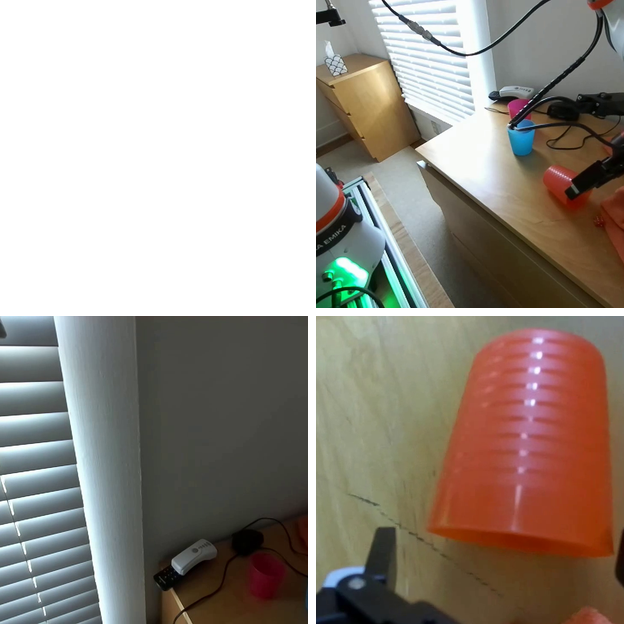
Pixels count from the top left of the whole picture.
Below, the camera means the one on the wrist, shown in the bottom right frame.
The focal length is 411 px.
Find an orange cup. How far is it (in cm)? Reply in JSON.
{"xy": [523, 439], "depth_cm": 14.7}
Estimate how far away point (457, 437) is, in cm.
16.8
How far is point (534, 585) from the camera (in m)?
0.206
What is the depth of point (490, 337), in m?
0.222
